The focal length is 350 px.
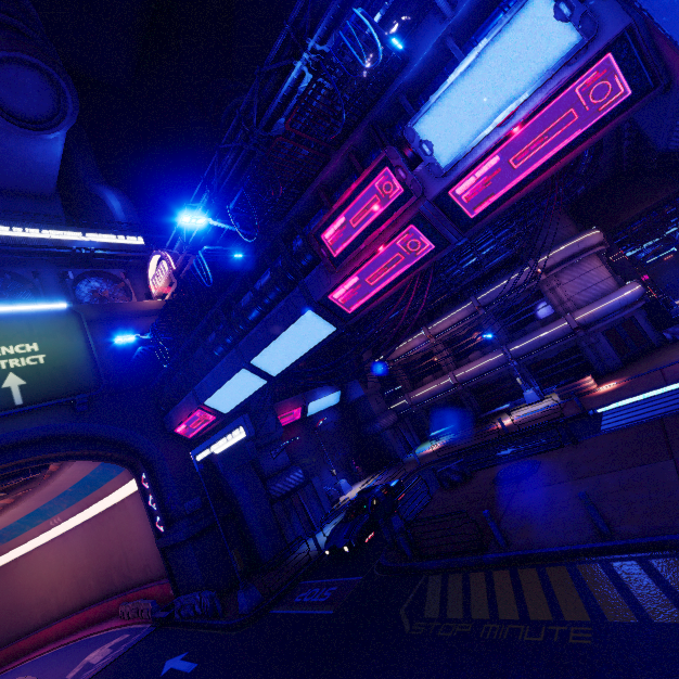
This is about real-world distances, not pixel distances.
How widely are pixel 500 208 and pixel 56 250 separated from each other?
2728cm

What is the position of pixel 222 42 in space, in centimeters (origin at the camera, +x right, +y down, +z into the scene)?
(-1717, -4377, 5065)

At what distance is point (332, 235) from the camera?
1076cm

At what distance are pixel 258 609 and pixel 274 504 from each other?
6.19m

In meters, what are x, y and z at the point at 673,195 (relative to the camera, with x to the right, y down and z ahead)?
(27.18, -11.74, 28.24)

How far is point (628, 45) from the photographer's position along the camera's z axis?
21.6 ft

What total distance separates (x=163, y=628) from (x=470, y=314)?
94.2 feet

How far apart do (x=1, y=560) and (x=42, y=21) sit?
63516 millimetres

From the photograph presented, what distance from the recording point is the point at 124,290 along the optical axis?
1049 inches

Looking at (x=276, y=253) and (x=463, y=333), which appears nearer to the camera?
(x=276, y=253)

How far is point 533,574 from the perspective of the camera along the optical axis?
8.89m

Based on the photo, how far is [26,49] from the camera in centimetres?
2109

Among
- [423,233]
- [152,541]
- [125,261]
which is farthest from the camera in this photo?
[125,261]

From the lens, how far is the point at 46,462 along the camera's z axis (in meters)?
20.7

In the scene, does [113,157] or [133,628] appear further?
[113,157]

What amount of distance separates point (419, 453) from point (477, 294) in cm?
1391

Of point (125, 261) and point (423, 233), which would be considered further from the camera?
point (125, 261)

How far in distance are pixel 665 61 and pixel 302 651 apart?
55.7 ft

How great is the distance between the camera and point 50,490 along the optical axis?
26903 mm

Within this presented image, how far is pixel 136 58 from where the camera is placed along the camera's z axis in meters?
52.9

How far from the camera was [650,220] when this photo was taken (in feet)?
97.5

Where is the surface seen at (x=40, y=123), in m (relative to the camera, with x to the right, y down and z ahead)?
(-21.02, -15.25, 24.20)

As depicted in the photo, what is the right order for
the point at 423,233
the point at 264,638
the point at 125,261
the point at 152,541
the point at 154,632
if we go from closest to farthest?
the point at 423,233, the point at 264,638, the point at 154,632, the point at 152,541, the point at 125,261
